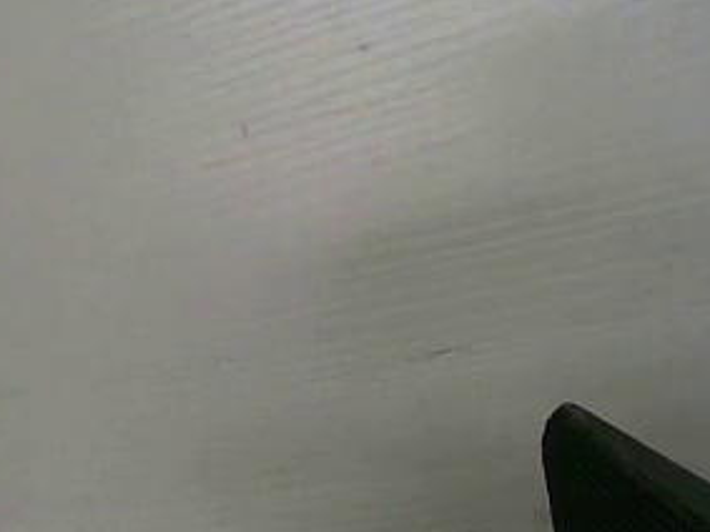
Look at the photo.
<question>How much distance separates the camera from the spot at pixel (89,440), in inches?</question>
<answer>11.1</answer>
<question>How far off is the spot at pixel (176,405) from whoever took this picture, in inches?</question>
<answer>10.8</answer>
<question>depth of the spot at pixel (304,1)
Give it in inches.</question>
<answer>9.9</answer>
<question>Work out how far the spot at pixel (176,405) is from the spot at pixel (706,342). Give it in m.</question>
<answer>0.141</answer>
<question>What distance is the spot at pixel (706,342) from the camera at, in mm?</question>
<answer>247</answer>
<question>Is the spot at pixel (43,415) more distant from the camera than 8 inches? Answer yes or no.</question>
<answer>Yes.</answer>
